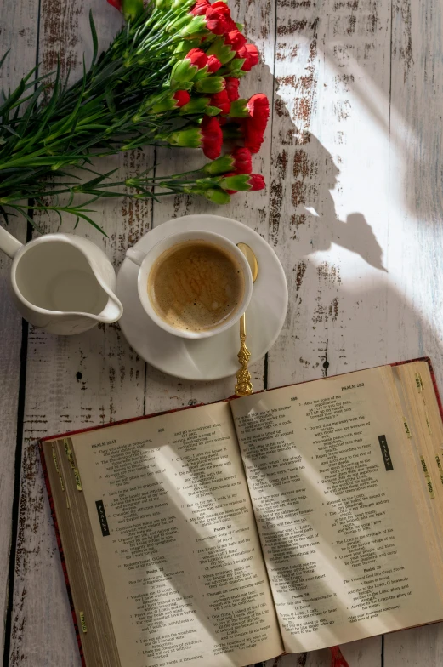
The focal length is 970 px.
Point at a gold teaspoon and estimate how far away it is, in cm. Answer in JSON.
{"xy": [244, 350], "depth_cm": 81.6}
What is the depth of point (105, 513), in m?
0.819
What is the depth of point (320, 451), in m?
0.822
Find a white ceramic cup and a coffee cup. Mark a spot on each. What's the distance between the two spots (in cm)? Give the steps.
White ceramic cup: pixel (167, 245), depth: about 81.4 cm
Coffee cup: pixel (193, 283), depth: about 82.8 cm
Difference in the image plane: about 3.8 cm
Depth difference = 82.8 - 81.4 = 1.4 cm
Total distance = sqrt(difference in the image plane^2 + depth difference^2) = sqrt(3.8^2 + 1.4^2) = 4.0 cm
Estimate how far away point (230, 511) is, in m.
0.822
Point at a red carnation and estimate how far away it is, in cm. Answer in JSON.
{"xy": [256, 122], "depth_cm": 83.3}
